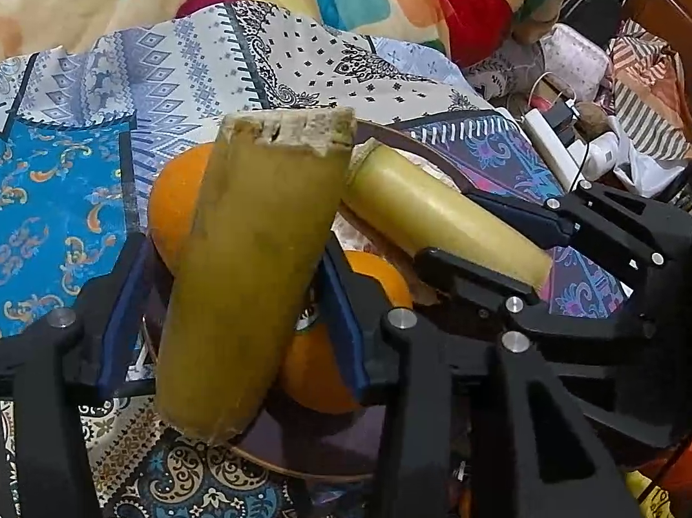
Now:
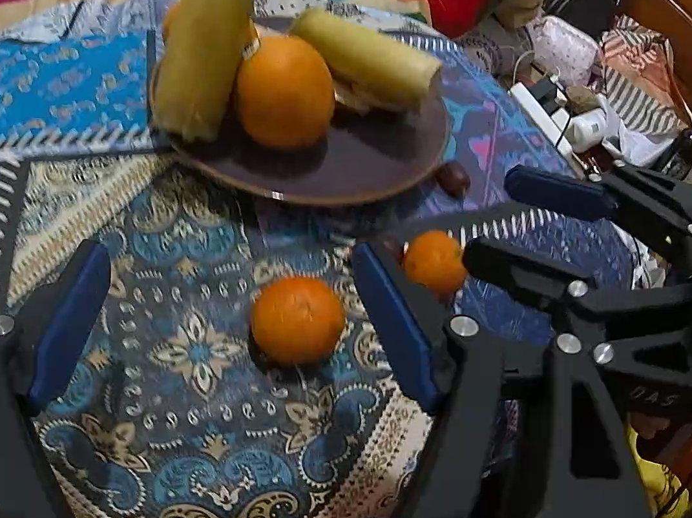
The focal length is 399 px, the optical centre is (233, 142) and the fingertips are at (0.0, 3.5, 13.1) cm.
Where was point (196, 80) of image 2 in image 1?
[225, 377]
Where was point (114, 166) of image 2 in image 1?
[111, 416]
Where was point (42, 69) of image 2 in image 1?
out of view
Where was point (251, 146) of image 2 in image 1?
[291, 404]
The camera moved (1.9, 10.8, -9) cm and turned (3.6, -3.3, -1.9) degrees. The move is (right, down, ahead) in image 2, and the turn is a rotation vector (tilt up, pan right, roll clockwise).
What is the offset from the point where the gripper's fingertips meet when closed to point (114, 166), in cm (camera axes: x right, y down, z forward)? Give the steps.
Same point in image 1: (111, 416)
Lens distortion: too large to triangulate
Depth: about 22.0 cm
Right of the camera: about -6.8 cm
Down from the camera: about 1.3 cm
Offset = (right, down, depth) - fingertips = (-6.8, 1.3, 22.0) - (0.0, 3.5, 13.1) = (-6.8, -2.2, 8.9) cm
Between the fingers? no
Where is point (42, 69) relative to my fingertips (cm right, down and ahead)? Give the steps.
Same point in image 1: out of view, so can't triangulate
Depth: about 27.8 cm
Right of the camera: about -14.7 cm
Down from the camera: about -5.6 cm
Offset = (right, down, depth) - fingertips = (-14.7, -5.6, 27.8) - (0.0, 3.5, 13.1) = (-14.7, -9.1, 14.7) cm
Between the fingers? no
